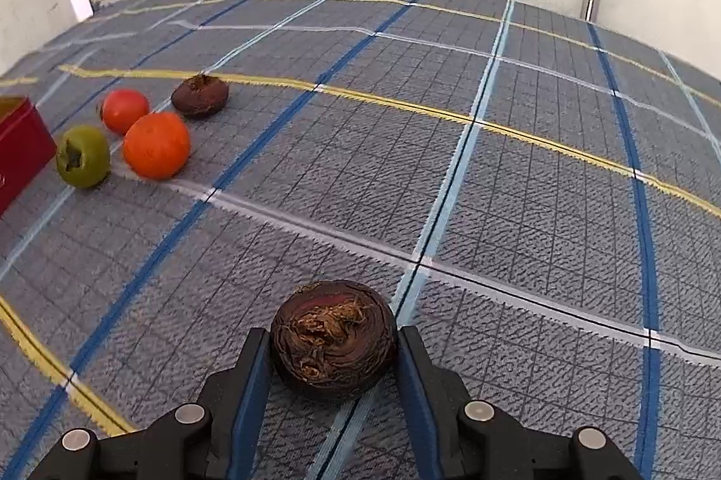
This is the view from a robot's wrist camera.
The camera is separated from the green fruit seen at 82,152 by 0.183 meters.
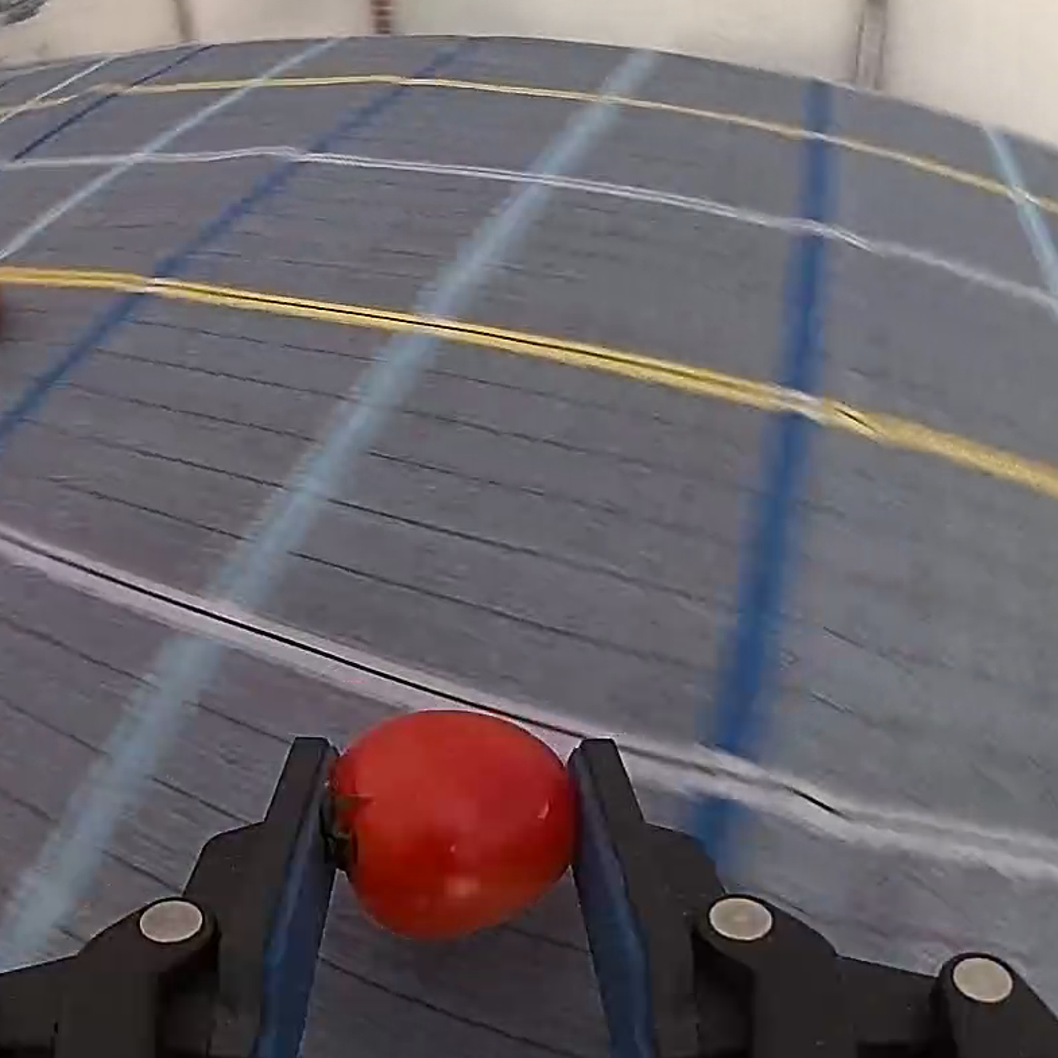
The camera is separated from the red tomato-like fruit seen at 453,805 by 0.103 meters.
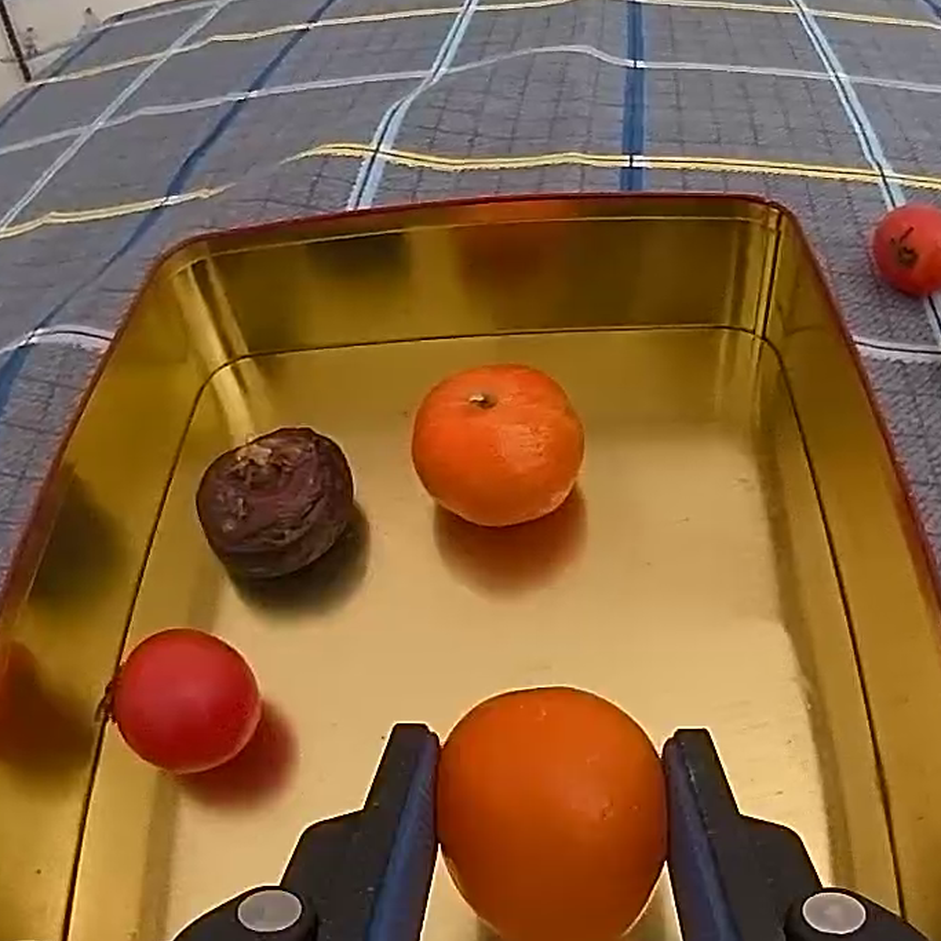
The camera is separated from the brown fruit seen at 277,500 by 0.192 meters.
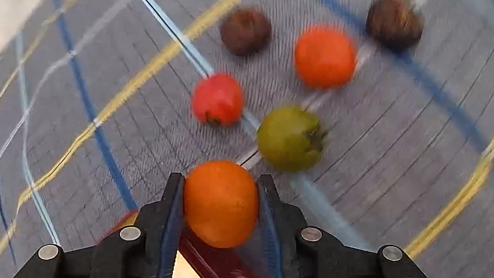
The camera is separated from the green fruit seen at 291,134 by 0.127 meters.
